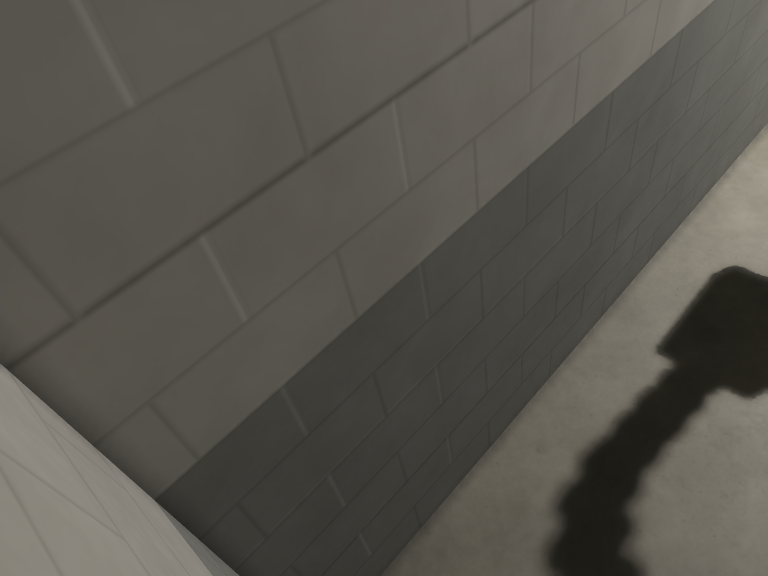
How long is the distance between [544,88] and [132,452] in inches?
44.86

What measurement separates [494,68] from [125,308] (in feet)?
2.73

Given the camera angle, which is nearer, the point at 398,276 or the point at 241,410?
the point at 241,410

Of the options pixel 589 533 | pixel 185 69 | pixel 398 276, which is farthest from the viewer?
pixel 589 533

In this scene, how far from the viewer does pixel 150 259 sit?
796mm

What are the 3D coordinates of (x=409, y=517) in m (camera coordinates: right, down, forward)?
(0.086, 0.778, 1.979)

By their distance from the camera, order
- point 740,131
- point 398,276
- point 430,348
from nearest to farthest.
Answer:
point 398,276 → point 430,348 → point 740,131

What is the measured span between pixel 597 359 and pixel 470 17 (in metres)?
1.78

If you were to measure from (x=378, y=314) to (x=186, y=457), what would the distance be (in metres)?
0.48

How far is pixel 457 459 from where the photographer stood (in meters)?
2.07

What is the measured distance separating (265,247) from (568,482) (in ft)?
5.49

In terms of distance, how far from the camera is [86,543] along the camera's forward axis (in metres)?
0.42

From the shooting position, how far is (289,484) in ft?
4.33

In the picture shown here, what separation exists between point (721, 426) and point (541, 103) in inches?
60.73

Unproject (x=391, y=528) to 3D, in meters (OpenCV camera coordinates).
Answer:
(0.024, 0.784, 1.904)

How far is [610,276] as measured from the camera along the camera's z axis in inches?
95.34

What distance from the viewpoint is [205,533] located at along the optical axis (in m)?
1.17

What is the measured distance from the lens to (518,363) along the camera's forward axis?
6.819 ft

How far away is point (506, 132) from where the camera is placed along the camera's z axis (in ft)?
4.32

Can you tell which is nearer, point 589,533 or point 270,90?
point 270,90

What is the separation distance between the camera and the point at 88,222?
71.0 centimetres

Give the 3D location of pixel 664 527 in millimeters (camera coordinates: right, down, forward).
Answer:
(956, 816, 1988)

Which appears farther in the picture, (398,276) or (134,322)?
(398,276)
